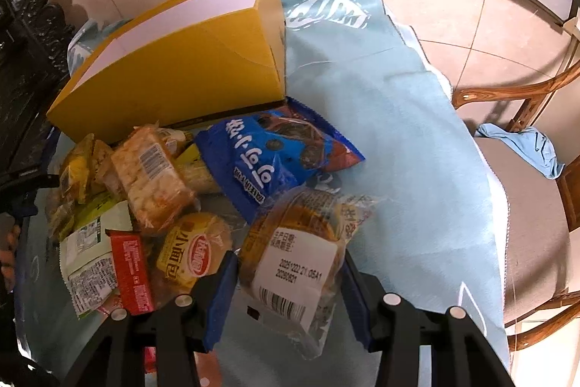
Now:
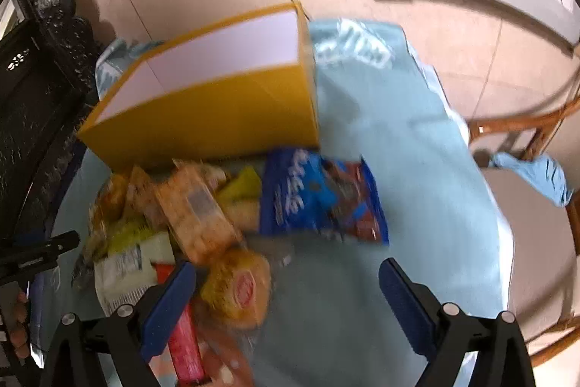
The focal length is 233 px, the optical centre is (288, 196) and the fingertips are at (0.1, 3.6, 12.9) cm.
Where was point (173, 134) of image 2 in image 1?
[132, 100]
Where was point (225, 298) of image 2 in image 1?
[180, 266]
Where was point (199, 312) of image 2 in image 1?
[160, 285]
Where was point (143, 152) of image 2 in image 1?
[105, 123]
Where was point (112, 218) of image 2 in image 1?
[78, 194]
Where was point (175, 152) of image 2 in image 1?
[136, 119]
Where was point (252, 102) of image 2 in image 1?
[205, 54]
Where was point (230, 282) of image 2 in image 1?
[184, 247]
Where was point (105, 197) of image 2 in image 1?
[68, 171]
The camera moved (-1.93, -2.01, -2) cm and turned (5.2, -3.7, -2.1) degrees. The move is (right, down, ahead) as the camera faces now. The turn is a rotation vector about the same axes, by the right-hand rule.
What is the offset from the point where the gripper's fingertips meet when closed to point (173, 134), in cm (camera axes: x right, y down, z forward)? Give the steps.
In image 1: (132, 100)
Lens distortion: too large to triangulate
Estimated depth ≈ 22.6 cm
Right of the camera ≈ -12.7 cm
Down from the camera ≈ -6.7 cm
From the fingertips = (right, down, depth) - fingertips = (-12.7, -6.7, 22.6) - (0.1, 3.6, 12.9) = (-12.8, -10.3, 9.7) cm
Would the fingertips close on that exact spot? no
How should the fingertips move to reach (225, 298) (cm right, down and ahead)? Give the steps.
In image 1: (180, 266)
Lens distortion: too large to triangulate
Estimated depth ≈ 16.3 cm
Right of the camera ≈ -4.9 cm
Down from the camera ≈ 7.9 cm
From the fingertips = (right, down, depth) - fingertips = (-4.9, 7.9, 16.3) - (0.1, 3.6, 12.9) = (-5.0, 4.3, 3.4) cm
Would the fingertips close on that exact spot? no
